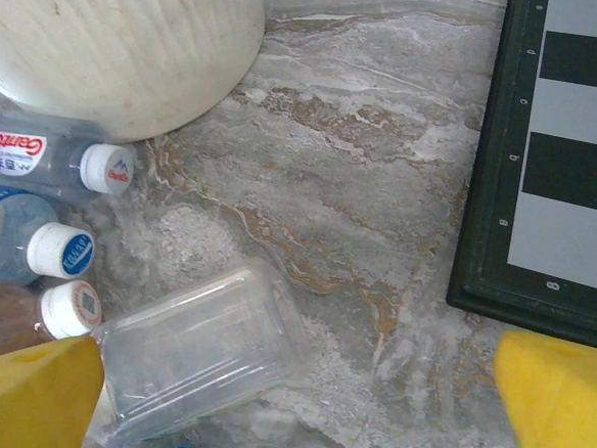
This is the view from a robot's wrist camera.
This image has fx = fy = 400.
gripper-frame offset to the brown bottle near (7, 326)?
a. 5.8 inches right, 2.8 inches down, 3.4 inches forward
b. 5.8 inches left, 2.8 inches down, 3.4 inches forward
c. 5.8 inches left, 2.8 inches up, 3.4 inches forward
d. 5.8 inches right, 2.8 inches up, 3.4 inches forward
b.
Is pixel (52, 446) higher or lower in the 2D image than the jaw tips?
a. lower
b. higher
a.
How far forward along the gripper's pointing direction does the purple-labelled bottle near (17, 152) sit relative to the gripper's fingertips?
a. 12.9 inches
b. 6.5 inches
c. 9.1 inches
b.
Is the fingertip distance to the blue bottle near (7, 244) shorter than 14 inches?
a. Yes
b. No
a.
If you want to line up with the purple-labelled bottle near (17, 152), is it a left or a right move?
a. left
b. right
a.
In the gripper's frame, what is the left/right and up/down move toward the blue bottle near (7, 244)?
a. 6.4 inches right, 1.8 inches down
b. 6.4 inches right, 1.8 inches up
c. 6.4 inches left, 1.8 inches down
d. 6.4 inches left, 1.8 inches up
c.
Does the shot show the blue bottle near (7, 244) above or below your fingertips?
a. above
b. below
a.
